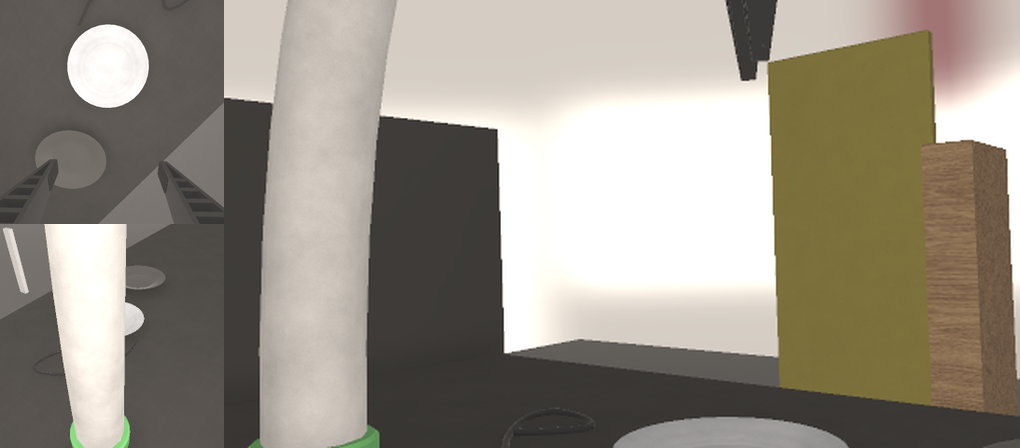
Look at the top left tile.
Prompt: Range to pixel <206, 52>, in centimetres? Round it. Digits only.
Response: 35

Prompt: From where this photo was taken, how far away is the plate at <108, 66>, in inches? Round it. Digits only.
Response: 14

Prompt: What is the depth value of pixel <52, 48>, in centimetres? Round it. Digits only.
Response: 33

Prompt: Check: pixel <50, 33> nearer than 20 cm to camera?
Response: No.

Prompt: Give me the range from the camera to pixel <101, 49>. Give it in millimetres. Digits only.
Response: 334

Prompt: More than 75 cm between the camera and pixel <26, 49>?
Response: No.

